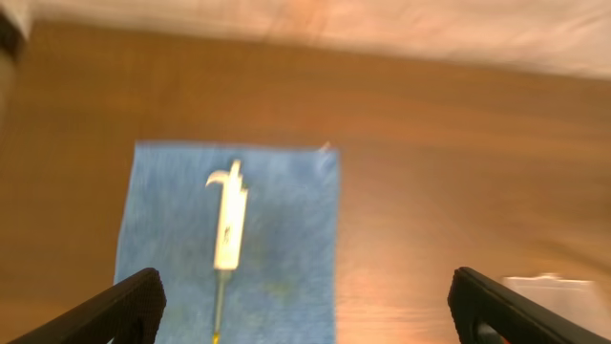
What depth would a depth sensor at the camera report for the point at (x=511, y=82) (inches)? Number only.
18
distance the point at (x=68, y=268) and the point at (x=431, y=161)
In inches, please. Number only.
19
Work out how far the point at (x=431, y=161) is from the camera's viewpoint. In inches, please. Number only.
17
